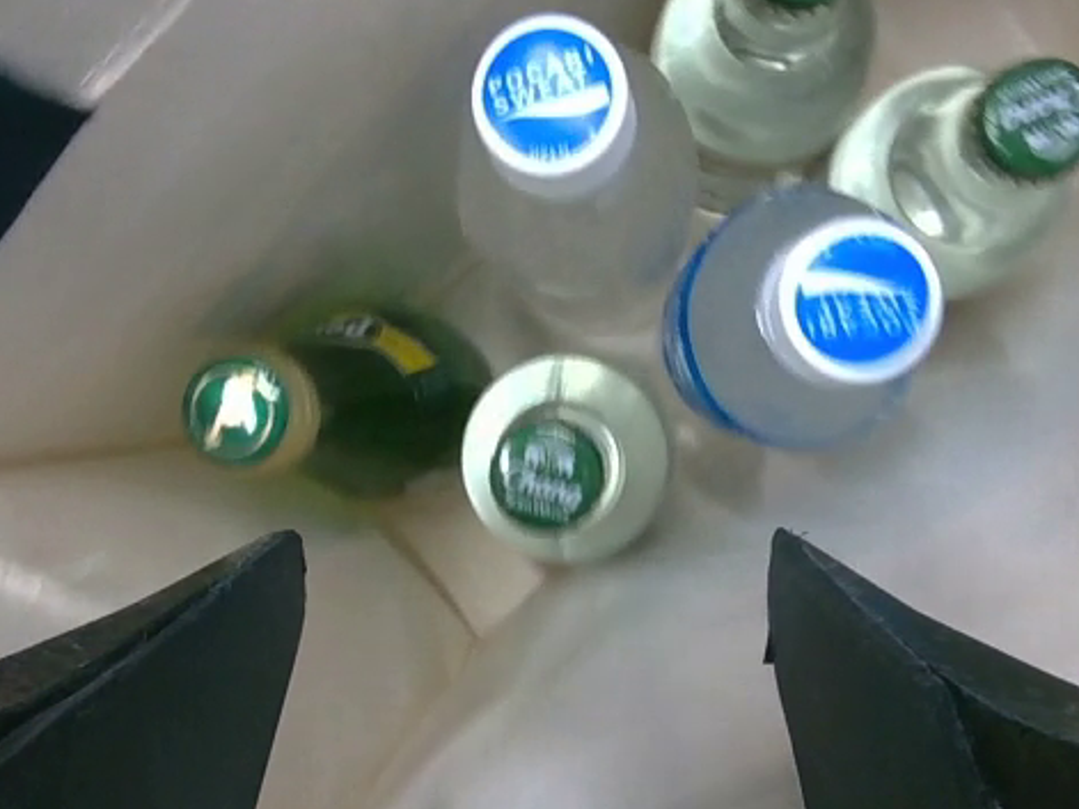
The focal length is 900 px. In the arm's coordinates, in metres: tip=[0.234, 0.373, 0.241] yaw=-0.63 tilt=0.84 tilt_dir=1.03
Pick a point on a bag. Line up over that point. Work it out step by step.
Bag: pixel (12, 434)
Going straight down, the gripper lands at: (567, 510)
Offset right in the picture ≈ -0.118 m
Offset up in the picture ≈ 0.017 m
Picture right, in the arm's axes = (cos(yaw), sin(yaw)) = (cos(-0.63), sin(-0.63)) = (0.808, -0.589)
Picture up, in the arm's axes = (-sin(yaw), cos(yaw)) = (0.589, 0.808)
Move = offset right · picture right + offset up · picture up = -0.118 · (0.808, -0.589) + 0.017 · (0.589, 0.808) = (-0.085, 0.083) m
New position = tip + move = (0.234, 0.373) + (-0.085, 0.083) = (0.149, 0.456) m
Length of the move = √((-0.085)² + 0.083²) = 0.119 m
Already lined up (within 0.02 m)? 0.119 ≥ 0.02, so no
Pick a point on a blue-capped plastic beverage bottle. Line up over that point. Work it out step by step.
Blue-capped plastic beverage bottle: pixel (802, 319)
Going straight down, the gripper lands at: (567, 510)
Offset right in the picture ≈ 0.046 m
Offset up in the picture ≈ 0.040 m
Picture right, in the arm's axes = (cos(yaw), sin(yaw)) = (cos(-0.63), sin(-0.63)) = (0.808, -0.589)
Picture up, in the arm's axes = (-sin(yaw), cos(yaw)) = (0.589, 0.808)
Move = offset right · picture right + offset up · picture up = 0.046 · (0.808, -0.589) + 0.040 · (0.589, 0.808) = (0.061, 0.005) m
New position = tip + move = (0.234, 0.373) + (0.061, 0.005) = (0.295, 0.378) m
Length of the move = √(0.061² + 0.005²) = 0.061 m
Already lined up (within 0.02 m)? 0.061 ≥ 0.02, so no
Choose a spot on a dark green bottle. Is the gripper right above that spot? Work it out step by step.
Dark green bottle: pixel (358, 402)
Going straight down, the gripper lands at: (567, 510)
Offset right in the picture ≈ -0.063 m
Offset up in the picture ≈ 0.025 m
Picture right, in the arm's axes = (cos(yaw), sin(yaw)) = (cos(-0.63), sin(-0.63)) = (0.808, -0.589)
Picture up, in the arm's axes = (-sin(yaw), cos(yaw)) = (0.589, 0.808)
Move = offset right · picture right + offset up · picture up = -0.063 · (0.808, -0.589) + 0.025 · (0.589, 0.808) = (-0.036, 0.057) m
New position = tip + move = (0.234, 0.373) + (-0.036, 0.057) = (0.198, 0.430) m
Length of the move = √((-0.036)² + 0.057²) = 0.067 m
Lined up (within 0.02 m)? 0.067 ≥ 0.02, so no
